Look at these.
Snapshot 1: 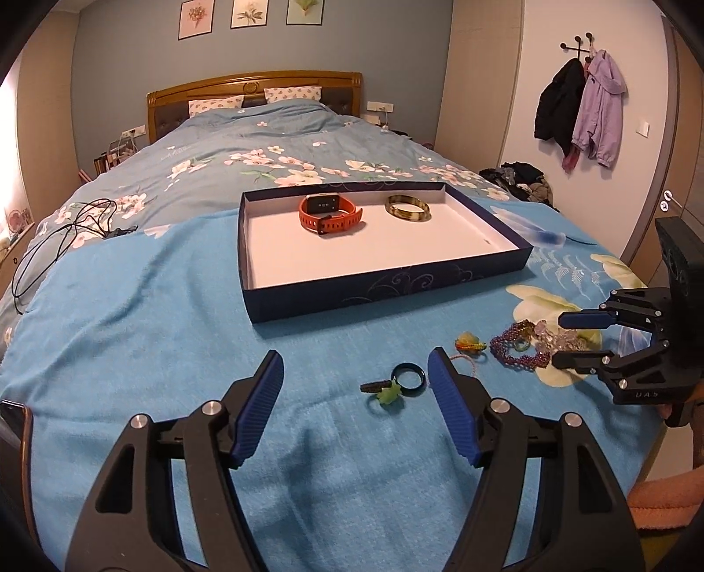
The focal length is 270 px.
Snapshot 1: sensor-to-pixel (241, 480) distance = 10.2 centimetres
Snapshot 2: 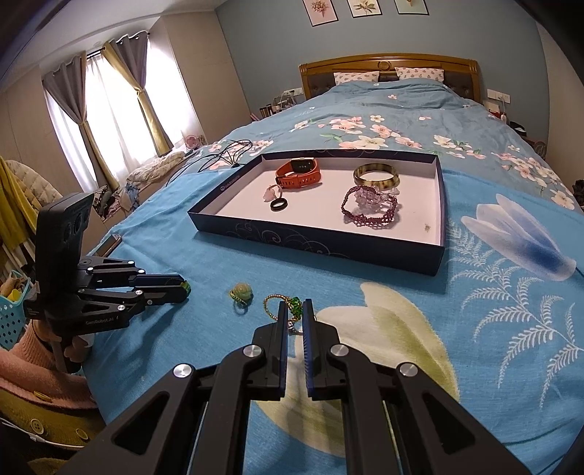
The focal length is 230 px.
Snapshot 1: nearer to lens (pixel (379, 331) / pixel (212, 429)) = pixel (212, 429)
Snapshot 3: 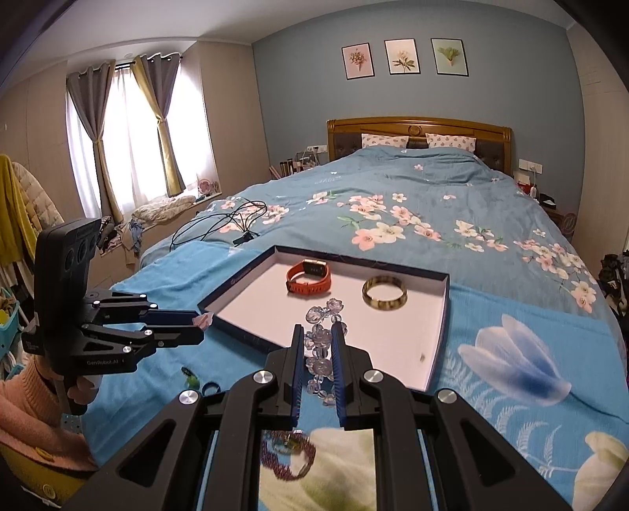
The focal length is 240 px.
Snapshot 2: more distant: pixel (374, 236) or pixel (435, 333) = pixel (374, 236)
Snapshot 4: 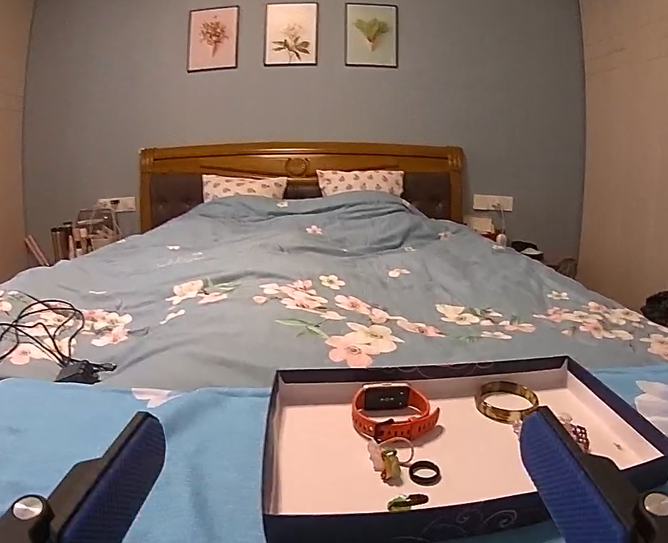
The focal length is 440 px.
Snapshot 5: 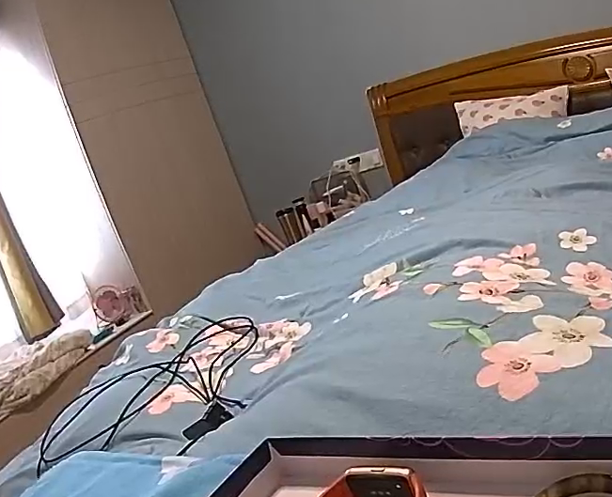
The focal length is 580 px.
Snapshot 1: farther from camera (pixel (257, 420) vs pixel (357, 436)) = pixel (357, 436)
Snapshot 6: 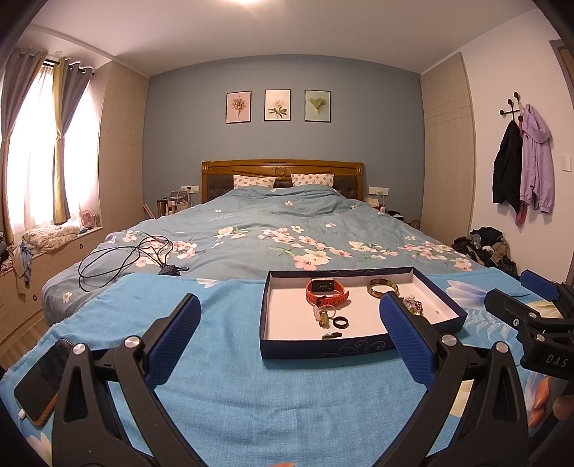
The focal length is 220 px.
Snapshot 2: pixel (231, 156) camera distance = 91.1 centimetres
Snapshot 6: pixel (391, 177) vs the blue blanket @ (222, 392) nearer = the blue blanket @ (222, 392)
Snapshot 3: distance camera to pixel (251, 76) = 217.7 centimetres
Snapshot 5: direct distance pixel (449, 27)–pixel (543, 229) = 163.3 centimetres
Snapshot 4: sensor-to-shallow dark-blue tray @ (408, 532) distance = 21.6 centimetres
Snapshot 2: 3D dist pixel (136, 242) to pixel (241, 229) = 25.2 centimetres
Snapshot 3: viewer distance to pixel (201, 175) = 245.0 centimetres
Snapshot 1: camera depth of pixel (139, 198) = 60.5 centimetres
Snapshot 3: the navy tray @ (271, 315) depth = 31.8 centimetres
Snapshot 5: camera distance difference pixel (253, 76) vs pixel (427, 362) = 232.2 centimetres
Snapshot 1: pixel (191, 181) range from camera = 51.8 centimetres
